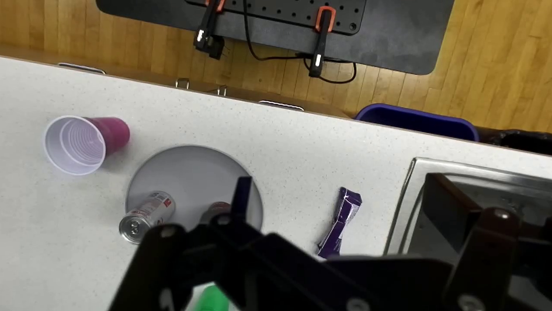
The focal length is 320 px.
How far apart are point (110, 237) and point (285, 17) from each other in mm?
542

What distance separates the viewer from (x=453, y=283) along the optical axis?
7.3 centimetres

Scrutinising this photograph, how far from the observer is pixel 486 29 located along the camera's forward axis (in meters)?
1.316

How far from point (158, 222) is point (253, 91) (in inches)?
36.05

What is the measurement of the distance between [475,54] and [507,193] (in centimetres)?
99.4

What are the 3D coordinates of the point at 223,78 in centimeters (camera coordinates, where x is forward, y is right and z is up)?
(140.7, -23.3, 34.3)

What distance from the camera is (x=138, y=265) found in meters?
0.091

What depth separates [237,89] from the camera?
137.5 centimetres

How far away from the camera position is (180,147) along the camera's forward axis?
581 millimetres

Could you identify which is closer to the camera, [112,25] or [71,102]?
[71,102]

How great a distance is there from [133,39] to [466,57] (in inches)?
56.82

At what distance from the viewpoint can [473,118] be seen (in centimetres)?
141.7

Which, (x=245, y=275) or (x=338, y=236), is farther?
(x=338, y=236)

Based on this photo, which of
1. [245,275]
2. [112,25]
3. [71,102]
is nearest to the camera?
[245,275]

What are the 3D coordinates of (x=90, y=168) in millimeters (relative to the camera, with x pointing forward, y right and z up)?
(496, -288, -20)

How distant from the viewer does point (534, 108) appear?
140.3 centimetres

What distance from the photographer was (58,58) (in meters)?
1.406
